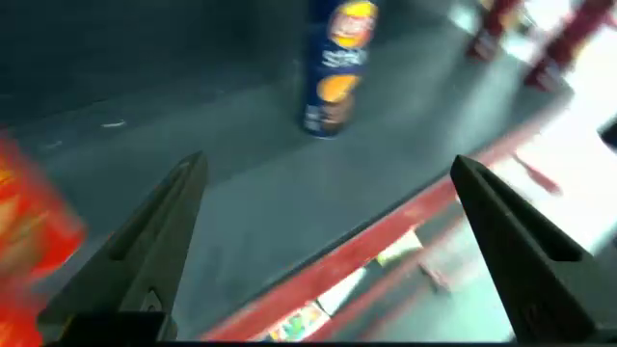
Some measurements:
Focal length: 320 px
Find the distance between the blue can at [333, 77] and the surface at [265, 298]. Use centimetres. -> The real-world distance between the blue can at [333, 77] and the surface at [265, 298] is approximately 25.0 cm.
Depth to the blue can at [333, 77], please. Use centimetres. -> The image puts the blue can at [333, 77] at a depth of 36.9 cm.
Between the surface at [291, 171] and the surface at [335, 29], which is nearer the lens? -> Out of the surface at [335, 29] and the surface at [291, 171], closest to the camera is the surface at [335, 29].
